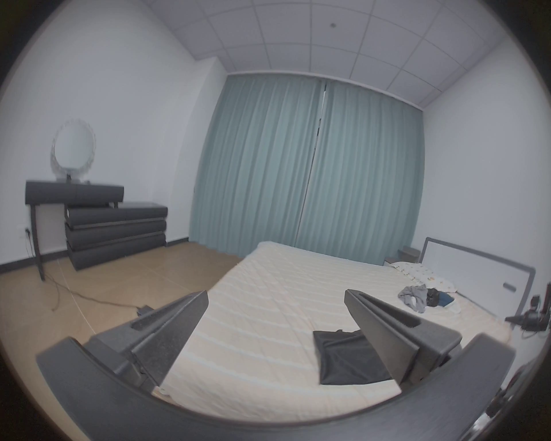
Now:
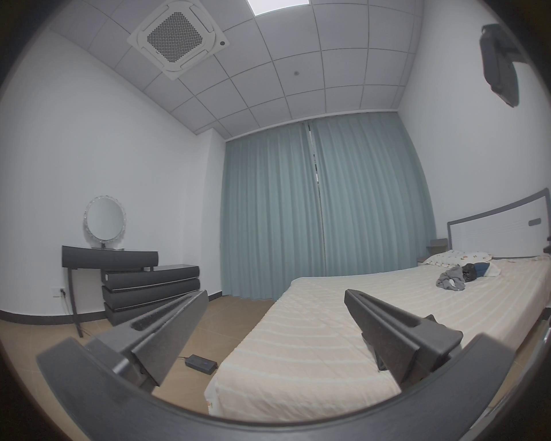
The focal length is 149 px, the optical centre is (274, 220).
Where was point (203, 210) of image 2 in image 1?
[182, 146]
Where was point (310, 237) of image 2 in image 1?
[290, 202]
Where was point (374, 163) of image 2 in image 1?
[380, 150]
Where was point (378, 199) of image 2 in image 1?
[370, 188]
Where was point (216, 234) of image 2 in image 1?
[192, 176]
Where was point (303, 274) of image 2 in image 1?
[272, 238]
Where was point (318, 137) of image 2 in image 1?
[331, 101]
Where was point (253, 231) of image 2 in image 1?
[232, 181]
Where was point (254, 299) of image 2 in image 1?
[219, 251]
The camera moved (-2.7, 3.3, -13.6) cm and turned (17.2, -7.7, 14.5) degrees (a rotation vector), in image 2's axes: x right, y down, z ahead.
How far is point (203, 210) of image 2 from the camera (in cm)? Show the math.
Match in image 1: (182, 146)
Lens distortion: too large to triangulate
Estimated depth ≈ 212.3 cm
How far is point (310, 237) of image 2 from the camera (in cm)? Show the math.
Match in image 1: (290, 202)
Lens distortion: small
With the camera's turn undone = (290, 202) rotated by (-17.2, 7.7, -14.5) degrees = (311, 241)
Shift in y = 241 - 237 = 4 px, too small to triangulate
Estimated depth ≈ 198.6 cm
